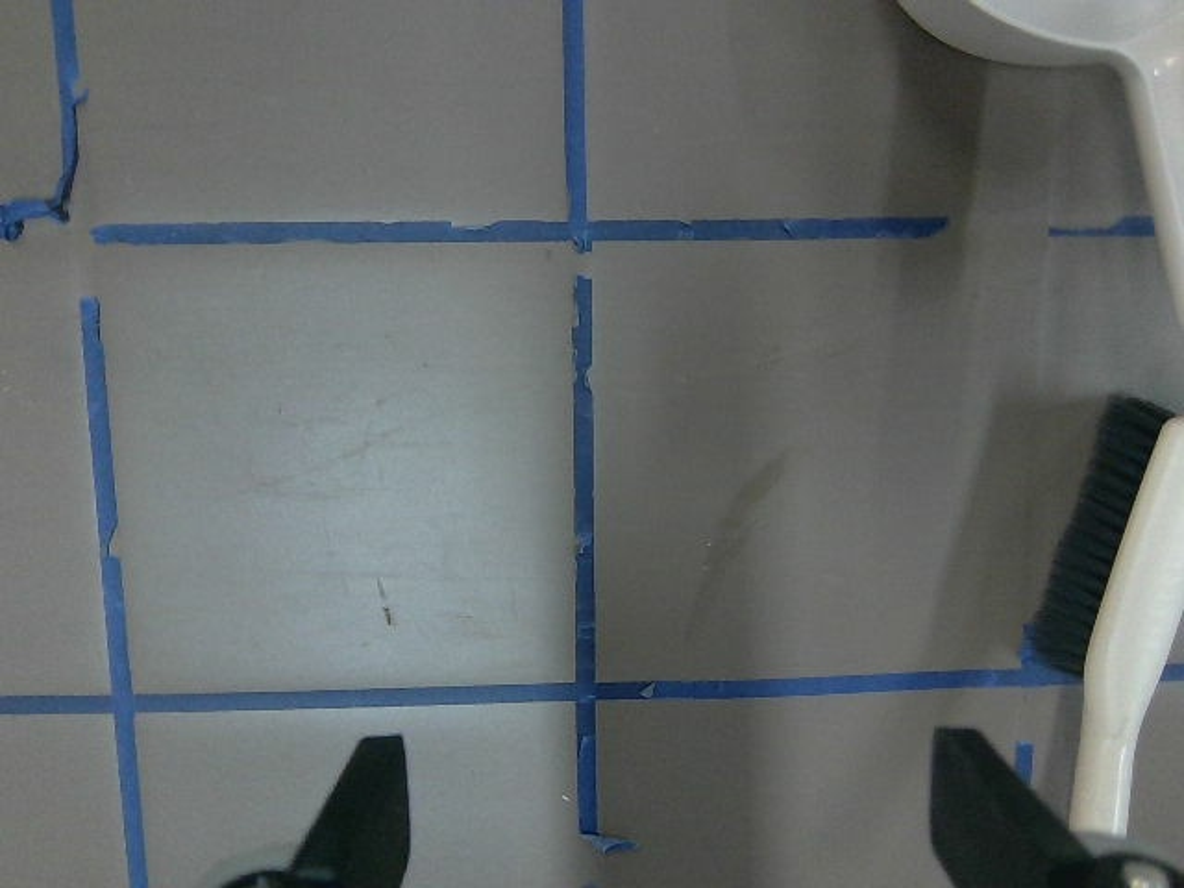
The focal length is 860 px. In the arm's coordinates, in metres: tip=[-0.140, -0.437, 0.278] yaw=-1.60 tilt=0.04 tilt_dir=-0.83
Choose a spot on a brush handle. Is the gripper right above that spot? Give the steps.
Brush handle: at (1136, 624)
Where the gripper would land: (608, 513)
Error right in the image ≈ 0.244 m
Error up in the image ≈ -0.050 m
Image right, in the arm's axes = (cos(yaw), sin(yaw)) = (cos(-1.60), sin(-1.60)) = (-0.029, -1.000)
Image up, in the arm's axes = (-sin(yaw), cos(yaw)) = (1.000, -0.029)
Move = error right · image right + error up · image up = 0.244 · (-0.029, -1.000) + (-0.050) · (1.000, -0.029) = (-0.057, -0.243) m
Target = tip + move = (-0.140, -0.437) + (-0.057, -0.243) = (-0.197, -0.680) m
Length of the move = √((-0.057)² + (-0.243)²) = 0.250 m
Lined up (within 0.02 m)? 0.250 ≥ 0.02, so no
